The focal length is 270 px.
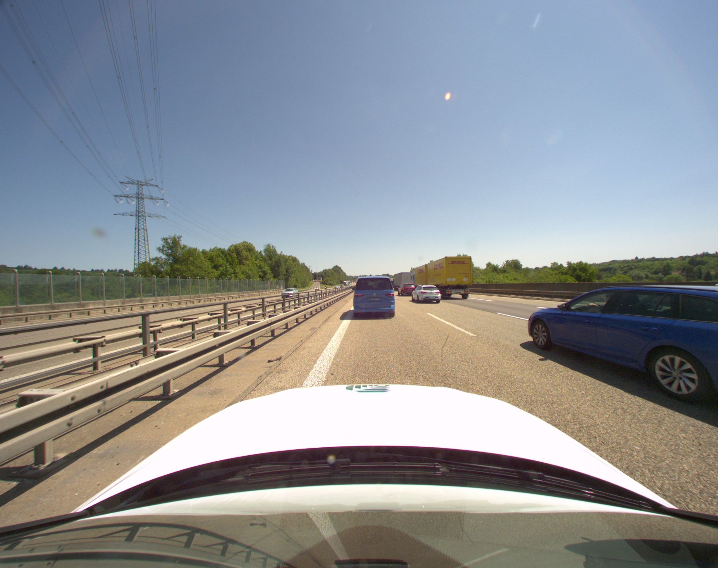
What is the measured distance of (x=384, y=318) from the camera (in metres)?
11.6

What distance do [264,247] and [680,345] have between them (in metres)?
83.8

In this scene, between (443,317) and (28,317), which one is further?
(28,317)

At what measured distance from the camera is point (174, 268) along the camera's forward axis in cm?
6255

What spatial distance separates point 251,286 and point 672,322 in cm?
5997

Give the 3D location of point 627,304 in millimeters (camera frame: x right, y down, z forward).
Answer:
(4134, 342, 4217)

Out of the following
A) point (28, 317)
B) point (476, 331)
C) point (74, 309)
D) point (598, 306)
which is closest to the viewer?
point (598, 306)

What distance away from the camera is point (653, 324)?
375 centimetres

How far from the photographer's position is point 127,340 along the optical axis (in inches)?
227

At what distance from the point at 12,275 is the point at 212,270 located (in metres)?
59.0

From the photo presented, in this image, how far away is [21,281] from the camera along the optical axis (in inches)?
743

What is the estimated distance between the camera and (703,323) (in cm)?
324

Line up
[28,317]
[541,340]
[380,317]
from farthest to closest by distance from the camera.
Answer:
[28,317] > [380,317] > [541,340]

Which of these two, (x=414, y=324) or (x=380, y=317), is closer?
(x=414, y=324)

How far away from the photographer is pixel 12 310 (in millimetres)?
18169

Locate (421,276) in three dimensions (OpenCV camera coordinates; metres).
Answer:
(7.88, -0.80, 36.63)

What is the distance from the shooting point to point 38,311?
64.5ft

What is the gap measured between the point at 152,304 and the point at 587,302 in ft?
117

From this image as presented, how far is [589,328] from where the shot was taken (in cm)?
479

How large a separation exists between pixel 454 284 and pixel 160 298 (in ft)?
108

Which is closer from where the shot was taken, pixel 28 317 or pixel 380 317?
pixel 380 317

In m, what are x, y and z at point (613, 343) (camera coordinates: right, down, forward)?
(4.02, 0.97, 4.32)

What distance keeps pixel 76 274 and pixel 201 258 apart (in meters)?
58.5
